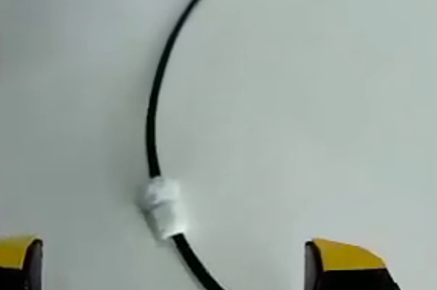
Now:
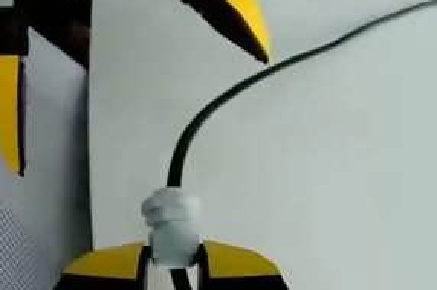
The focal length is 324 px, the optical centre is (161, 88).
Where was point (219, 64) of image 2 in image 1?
[99, 33]
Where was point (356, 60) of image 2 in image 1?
out of view
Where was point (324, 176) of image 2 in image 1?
[228, 105]
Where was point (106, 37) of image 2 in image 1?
out of view
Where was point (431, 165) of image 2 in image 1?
[359, 63]
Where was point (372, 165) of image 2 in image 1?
[283, 80]
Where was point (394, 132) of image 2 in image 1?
[303, 42]
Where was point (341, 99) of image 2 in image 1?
[232, 28]
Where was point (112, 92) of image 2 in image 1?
[2, 89]
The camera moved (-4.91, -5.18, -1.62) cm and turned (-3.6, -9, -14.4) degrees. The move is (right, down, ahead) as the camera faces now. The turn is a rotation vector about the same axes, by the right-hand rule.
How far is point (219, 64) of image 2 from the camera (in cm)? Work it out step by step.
In image 1: (99, 33)
Lens distortion: small
With the camera's turn undone = (99, 33) rotated by (3.6, 9, 14.4) degrees = (168, 5)
Parallax in y = 5 - 64 = -59 px
Pixels from centre = 5 - 88 = -83 px
Depth = (focal length · move down - pixels from centre · move ahead) / parallax = (324 · (-5.18) - (-83) · (-1.62)) / (-59) = (-1678.32 - 134.46) / (-59) = -1812.78 / (-59) = 30.7 cm
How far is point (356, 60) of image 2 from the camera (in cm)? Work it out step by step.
In image 1: out of view, so can't triangulate
Depth by eye ≈ 26.9 cm
